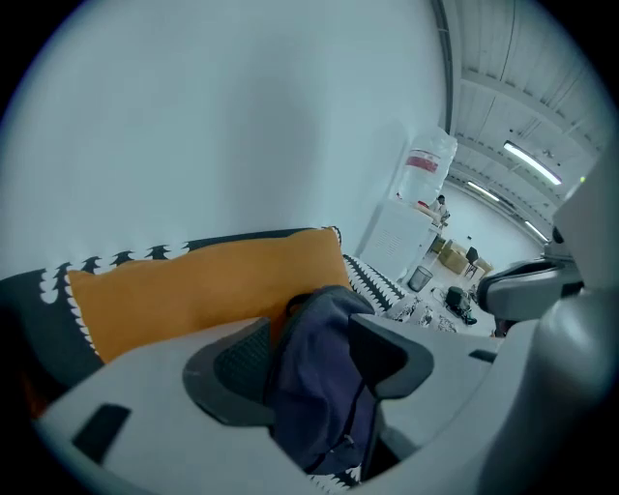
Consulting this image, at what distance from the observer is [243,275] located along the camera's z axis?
0.193 metres

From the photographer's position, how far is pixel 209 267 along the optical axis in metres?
0.173

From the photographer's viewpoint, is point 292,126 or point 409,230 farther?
point 409,230

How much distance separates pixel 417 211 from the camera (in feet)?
2.222

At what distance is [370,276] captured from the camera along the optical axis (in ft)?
1.685

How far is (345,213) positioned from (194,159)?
1.809 ft

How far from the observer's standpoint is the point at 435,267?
110.22 inches

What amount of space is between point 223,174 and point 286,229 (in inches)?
8.76

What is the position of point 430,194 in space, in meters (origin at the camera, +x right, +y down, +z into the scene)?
(0.689, -0.303, 0.666)

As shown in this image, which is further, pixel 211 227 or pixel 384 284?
pixel 384 284

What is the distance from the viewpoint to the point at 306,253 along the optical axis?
0.283 metres

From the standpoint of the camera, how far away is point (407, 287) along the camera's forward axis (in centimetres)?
164.2

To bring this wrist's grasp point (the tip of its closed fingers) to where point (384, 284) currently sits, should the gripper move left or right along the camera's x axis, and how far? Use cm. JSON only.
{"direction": "right", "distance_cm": 26.0}

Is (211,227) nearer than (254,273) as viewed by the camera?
No

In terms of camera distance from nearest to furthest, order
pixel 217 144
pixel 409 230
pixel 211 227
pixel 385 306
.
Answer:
pixel 217 144 → pixel 211 227 → pixel 385 306 → pixel 409 230

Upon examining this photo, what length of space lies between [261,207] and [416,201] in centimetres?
83.1

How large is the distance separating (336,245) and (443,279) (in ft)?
10.821

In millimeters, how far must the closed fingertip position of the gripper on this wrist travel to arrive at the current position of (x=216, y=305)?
133

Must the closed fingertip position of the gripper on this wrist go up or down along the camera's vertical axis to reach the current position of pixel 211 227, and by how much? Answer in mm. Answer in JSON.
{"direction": "up", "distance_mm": 94}

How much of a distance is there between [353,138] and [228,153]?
0.398 meters

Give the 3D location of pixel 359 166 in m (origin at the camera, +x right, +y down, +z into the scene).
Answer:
(0.191, -0.316, 0.509)

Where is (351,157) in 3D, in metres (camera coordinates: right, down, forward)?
(0.144, -0.315, 0.449)

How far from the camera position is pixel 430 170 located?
59.4 cm

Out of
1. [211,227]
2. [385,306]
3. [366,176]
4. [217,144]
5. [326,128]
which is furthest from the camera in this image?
[366,176]

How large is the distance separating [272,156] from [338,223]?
0.397 metres

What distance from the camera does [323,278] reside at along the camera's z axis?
0.278 metres

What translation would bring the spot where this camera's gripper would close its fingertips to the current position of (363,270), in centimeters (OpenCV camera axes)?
(19.5, 3.3, 42.6)
